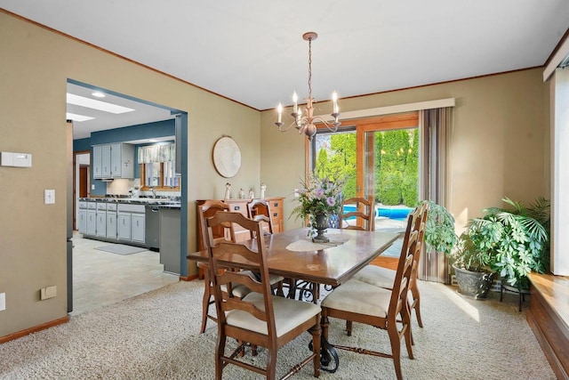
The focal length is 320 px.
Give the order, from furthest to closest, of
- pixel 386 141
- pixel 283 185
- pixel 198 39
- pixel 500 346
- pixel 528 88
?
pixel 283 185 > pixel 386 141 > pixel 528 88 > pixel 198 39 > pixel 500 346

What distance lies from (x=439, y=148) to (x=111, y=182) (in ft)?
23.7

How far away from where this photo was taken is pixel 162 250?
4398 mm

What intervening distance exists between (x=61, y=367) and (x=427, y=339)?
102 inches

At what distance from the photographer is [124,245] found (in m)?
6.46

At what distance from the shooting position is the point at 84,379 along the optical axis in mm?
1932

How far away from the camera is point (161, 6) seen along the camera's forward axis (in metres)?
2.34

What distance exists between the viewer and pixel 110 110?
5430 millimetres

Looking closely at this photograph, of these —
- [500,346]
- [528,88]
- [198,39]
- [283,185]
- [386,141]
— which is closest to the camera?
[500,346]

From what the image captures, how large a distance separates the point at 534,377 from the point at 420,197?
7.63 feet

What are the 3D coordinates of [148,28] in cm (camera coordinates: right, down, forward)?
(-114, -136, 265)

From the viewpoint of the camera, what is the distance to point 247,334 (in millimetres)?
1697

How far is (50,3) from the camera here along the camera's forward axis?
7.54ft

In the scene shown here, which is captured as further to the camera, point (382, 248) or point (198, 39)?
point (198, 39)

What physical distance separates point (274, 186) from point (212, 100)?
1.72 meters

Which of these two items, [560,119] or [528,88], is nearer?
[560,119]

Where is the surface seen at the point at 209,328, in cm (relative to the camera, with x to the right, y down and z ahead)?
(-62, 115, 261)

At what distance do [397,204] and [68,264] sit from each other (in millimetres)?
3906

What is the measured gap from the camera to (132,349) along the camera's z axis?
229 cm

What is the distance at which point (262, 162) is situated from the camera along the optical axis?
5418 millimetres

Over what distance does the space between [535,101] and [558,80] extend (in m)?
0.66

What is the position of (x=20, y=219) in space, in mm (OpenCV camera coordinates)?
(-2092, 232, 2494)

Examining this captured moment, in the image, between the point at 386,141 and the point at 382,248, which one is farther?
the point at 386,141
